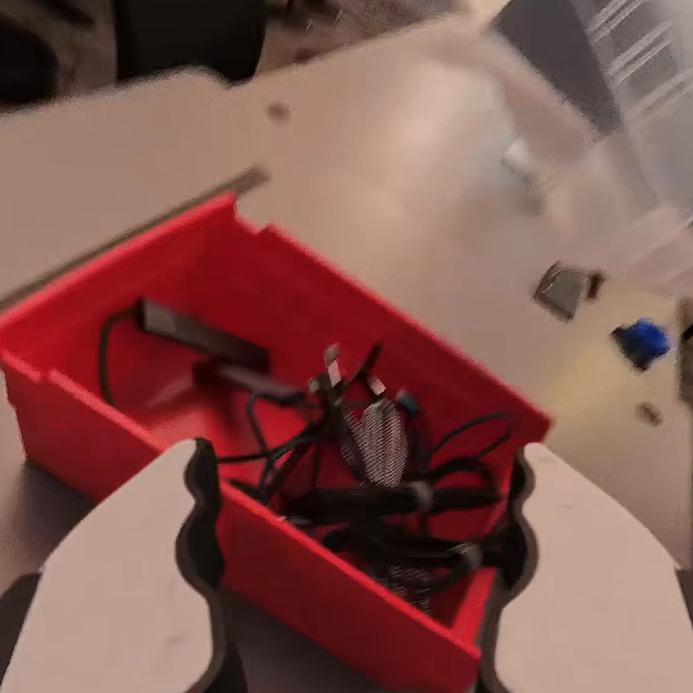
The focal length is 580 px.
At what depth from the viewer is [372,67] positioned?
122.5cm

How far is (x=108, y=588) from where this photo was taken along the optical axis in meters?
0.081

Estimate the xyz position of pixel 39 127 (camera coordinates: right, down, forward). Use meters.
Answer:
(-0.274, -0.183, 0.595)

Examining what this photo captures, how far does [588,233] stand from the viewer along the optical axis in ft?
1.014

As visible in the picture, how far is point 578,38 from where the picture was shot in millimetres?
310

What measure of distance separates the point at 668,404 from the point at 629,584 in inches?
29.68

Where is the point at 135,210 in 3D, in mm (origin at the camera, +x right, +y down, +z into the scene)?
(-185, -110, 565)

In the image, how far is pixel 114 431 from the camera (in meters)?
0.277

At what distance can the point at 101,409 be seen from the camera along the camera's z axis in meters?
0.271

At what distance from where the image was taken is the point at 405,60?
1.342 meters

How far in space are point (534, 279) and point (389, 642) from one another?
0.709 metres

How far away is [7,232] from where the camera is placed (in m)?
0.480

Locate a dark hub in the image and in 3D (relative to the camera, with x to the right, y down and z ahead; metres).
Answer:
(191, 326), at (-0.104, -0.008, 0.410)

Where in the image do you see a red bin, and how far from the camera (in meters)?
(342, 623), 0.293 meters
